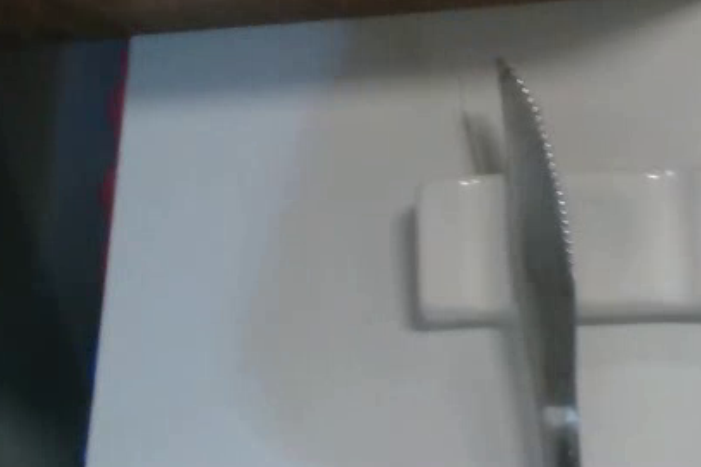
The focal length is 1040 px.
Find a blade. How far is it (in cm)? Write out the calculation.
Position in the image: (538, 230)
Edge pixels: (529, 91), (552, 406)
Size in the image = sqrt((552 - 529)^2 + (406 - 91)^2) = 316 px
True size ≈ 9.8 cm
Distance from the camera = focal length * true size / size in the image = 1040 * 9.8 / 316 = 32.3 cm
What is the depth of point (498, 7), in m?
0.360
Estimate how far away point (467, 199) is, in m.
0.327
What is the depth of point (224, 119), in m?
0.366
